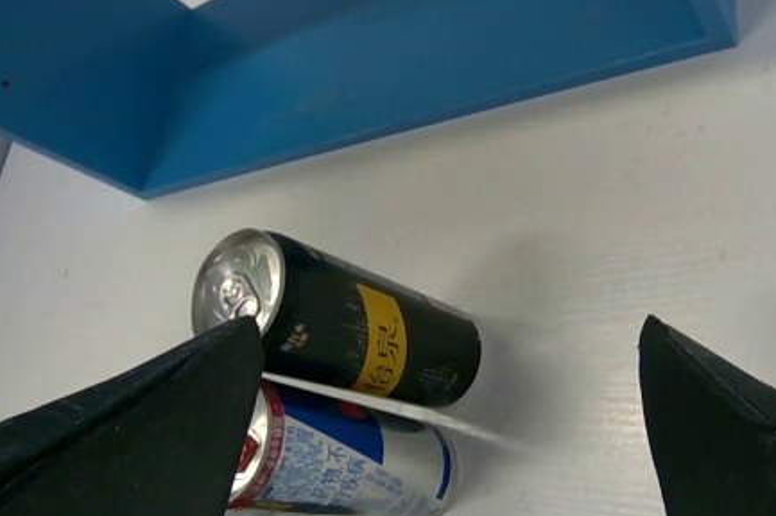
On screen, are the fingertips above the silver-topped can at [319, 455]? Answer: Yes.
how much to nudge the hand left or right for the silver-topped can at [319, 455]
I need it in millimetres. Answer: 57 mm left.
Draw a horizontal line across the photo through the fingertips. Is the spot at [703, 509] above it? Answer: No.
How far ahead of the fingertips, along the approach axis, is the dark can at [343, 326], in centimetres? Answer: Around 8.0 cm.
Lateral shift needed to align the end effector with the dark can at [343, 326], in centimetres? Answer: 4.8 cm left.
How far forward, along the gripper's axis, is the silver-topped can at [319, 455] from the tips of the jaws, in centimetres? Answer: Around 3.7 cm.
